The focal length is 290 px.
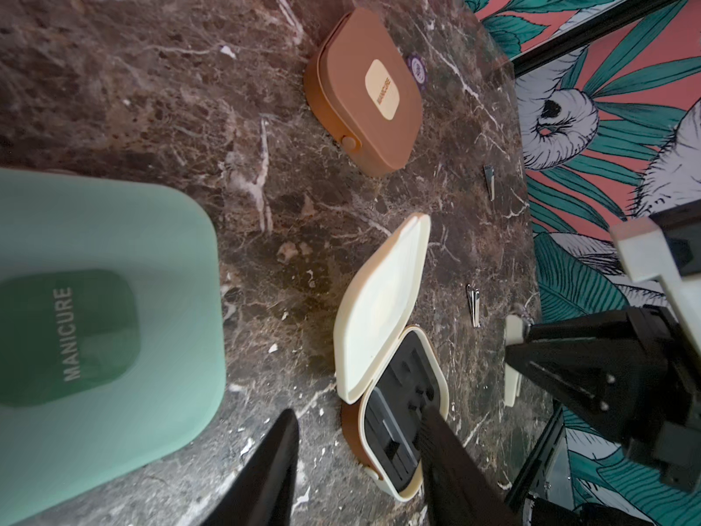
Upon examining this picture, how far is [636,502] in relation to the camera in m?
0.589

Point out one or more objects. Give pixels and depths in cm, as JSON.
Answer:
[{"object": "mint green case", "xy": [80, 319], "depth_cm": 10.8}]

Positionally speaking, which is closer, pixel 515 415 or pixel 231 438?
pixel 231 438

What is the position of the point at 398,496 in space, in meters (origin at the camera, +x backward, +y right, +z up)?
(-0.231, 0.038, -0.169)

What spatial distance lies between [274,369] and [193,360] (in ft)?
0.209

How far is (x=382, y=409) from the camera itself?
0.756ft

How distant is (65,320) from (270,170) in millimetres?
128

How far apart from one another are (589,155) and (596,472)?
25.06 inches

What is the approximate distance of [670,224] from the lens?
15.9 centimetres

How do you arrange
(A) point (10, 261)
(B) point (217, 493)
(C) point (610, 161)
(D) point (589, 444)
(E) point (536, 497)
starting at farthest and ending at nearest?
(D) point (589, 444), (C) point (610, 161), (E) point (536, 497), (B) point (217, 493), (A) point (10, 261)

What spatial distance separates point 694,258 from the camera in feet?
0.512

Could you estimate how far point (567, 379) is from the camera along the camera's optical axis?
219mm

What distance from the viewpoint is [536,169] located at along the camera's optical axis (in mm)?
674

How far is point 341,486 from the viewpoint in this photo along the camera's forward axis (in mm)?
218

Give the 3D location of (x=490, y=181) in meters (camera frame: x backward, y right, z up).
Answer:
(-0.463, 0.223, 0.122)

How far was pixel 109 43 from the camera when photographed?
142 mm

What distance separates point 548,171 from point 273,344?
28.63 inches

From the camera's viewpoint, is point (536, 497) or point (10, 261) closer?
point (10, 261)
